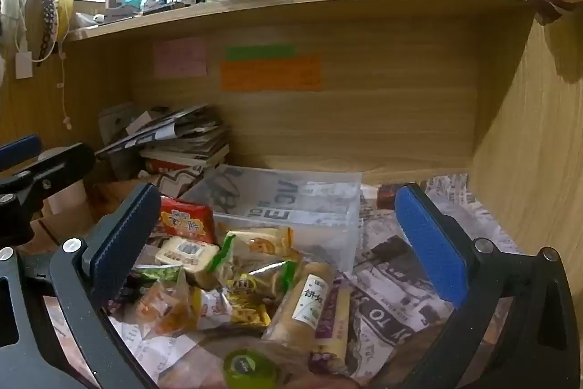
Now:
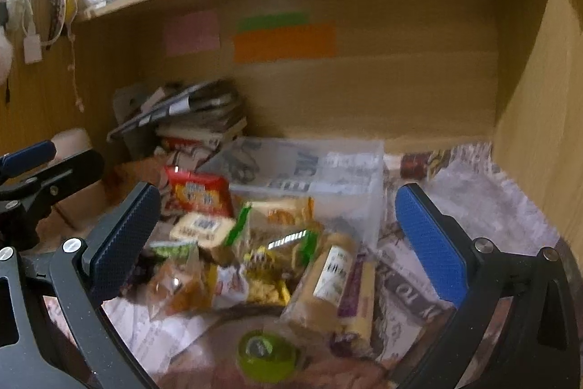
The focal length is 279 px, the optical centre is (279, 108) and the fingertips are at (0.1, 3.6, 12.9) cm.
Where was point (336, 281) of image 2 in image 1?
[313, 306]
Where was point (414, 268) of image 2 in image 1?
[388, 293]
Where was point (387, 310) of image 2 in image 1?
[361, 332]
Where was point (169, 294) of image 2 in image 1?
[159, 315]
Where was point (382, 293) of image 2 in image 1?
[356, 316]
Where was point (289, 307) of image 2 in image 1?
[270, 329]
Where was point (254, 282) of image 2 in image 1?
[236, 305]
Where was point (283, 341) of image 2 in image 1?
[265, 359]
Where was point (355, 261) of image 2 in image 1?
[331, 287]
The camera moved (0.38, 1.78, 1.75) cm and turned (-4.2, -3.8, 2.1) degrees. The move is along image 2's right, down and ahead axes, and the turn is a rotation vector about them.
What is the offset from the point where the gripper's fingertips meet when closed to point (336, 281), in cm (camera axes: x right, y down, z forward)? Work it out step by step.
Same point in image 1: (313, 306)
Lens distortion: too large to triangulate
Depth ≈ 19.5 cm
Right of the camera ≈ 4.7 cm
Down from the camera ≈ 14.3 cm
Offset = (right, down, depth) − fingertips = (4.7, 14.3, 19.5) − (0.1, 3.6, 12.9) = (4.6, 10.7, 6.6) cm
Between the fingers? no
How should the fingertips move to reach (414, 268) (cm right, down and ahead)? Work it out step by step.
Same point in image 1: (388, 293)
Lens distortion: too large to triangulate
Depth ≈ 23.7 cm
Right of the camera ≈ 14.5 cm
Down from the camera ≈ 17.1 cm
Offset = (right, down, depth) − fingertips = (14.5, 17.1, 23.7) − (0.1, 3.6, 12.9) = (14.4, 13.5, 10.8) cm
Between the fingers? no
